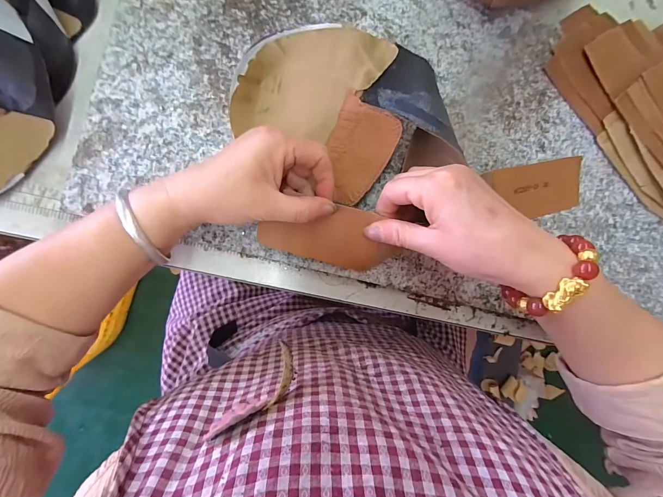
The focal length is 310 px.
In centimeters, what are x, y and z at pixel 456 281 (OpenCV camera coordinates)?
(11.8, 3.1, 29.7)

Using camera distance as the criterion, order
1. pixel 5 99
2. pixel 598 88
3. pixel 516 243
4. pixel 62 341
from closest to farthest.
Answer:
pixel 516 243, pixel 62 341, pixel 5 99, pixel 598 88

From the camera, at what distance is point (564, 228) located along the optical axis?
1.010 ft

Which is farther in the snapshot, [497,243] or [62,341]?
[62,341]

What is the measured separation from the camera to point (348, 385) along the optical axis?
0.678ft

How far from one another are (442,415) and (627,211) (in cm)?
29.1

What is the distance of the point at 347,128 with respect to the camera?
0.856 feet

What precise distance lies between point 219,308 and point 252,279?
0.186m

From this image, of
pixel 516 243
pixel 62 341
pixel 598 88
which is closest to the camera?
pixel 516 243

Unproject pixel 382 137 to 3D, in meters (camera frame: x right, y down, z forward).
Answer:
(0.042, -0.090, 0.256)

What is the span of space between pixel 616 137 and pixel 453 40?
18.6cm

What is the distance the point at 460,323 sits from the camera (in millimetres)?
318

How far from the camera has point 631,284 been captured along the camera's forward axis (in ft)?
1.019

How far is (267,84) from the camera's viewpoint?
0.901 feet

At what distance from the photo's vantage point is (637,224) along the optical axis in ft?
1.031

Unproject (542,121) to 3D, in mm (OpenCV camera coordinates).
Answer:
(210, -126, 312)

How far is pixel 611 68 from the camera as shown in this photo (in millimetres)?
308

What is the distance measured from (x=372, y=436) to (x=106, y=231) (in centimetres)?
21.2

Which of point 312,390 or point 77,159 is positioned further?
point 77,159

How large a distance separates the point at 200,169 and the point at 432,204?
6.19 inches

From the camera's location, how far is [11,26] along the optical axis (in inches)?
9.57

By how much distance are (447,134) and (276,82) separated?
150mm
